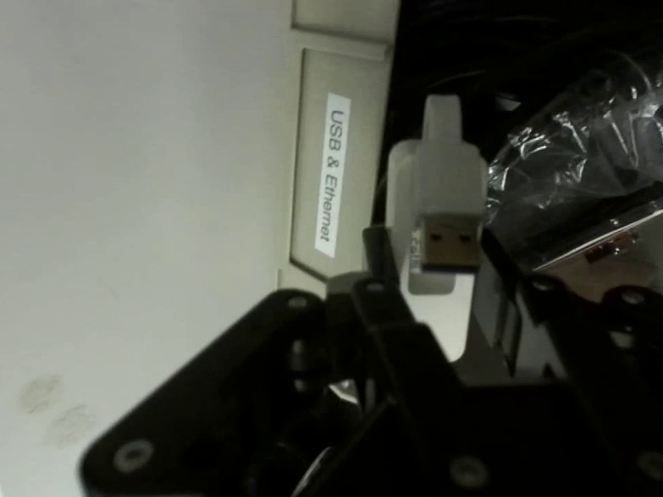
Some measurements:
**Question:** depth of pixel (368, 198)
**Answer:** Approximately 21.4 cm.

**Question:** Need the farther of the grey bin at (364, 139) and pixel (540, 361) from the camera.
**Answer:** My answer is the grey bin at (364, 139).

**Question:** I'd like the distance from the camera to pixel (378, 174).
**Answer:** The camera is 20.7 cm from pixel (378, 174).

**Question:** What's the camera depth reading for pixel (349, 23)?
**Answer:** I'd estimate 19.5 cm.

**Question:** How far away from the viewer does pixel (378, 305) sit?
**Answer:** Depth: 11.7 cm.

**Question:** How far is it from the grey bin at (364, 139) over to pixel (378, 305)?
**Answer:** Roughly 10.7 cm.

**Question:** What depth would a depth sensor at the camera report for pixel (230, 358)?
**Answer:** It's 10.1 cm away.

